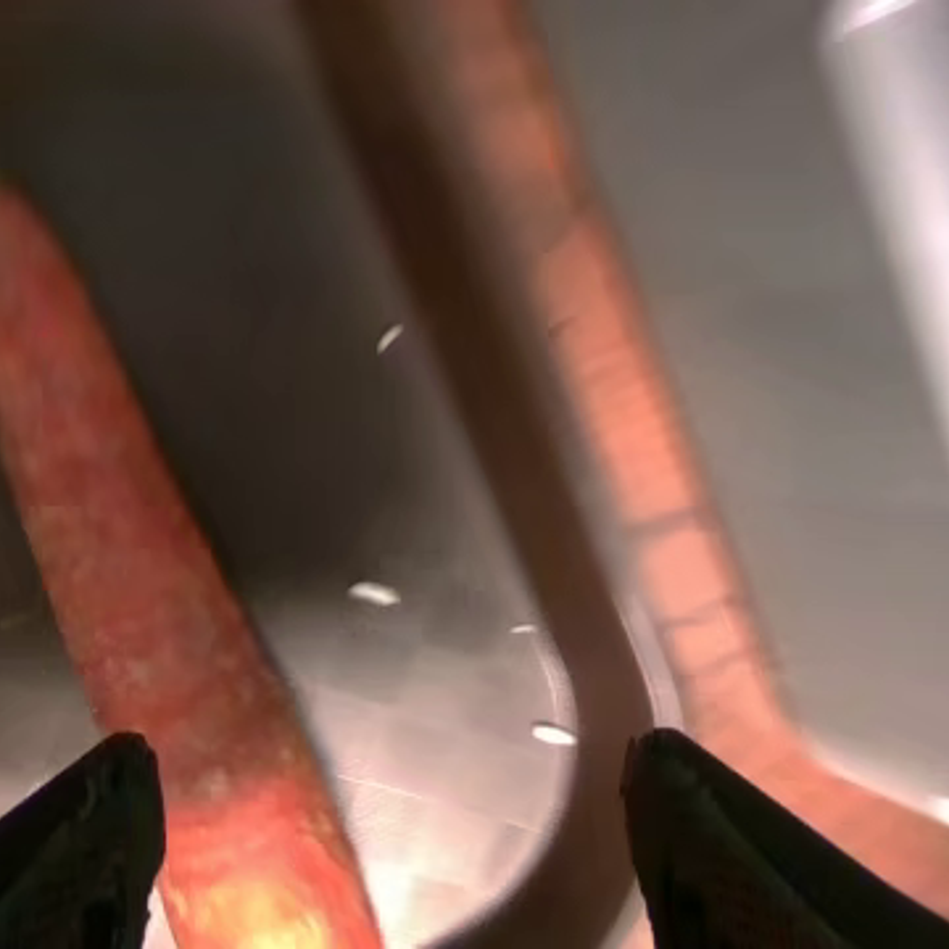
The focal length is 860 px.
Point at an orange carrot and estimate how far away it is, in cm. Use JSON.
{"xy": [130, 581], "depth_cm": 10.8}
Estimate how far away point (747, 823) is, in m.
0.07
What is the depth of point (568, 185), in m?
0.14
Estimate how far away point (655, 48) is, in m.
0.12
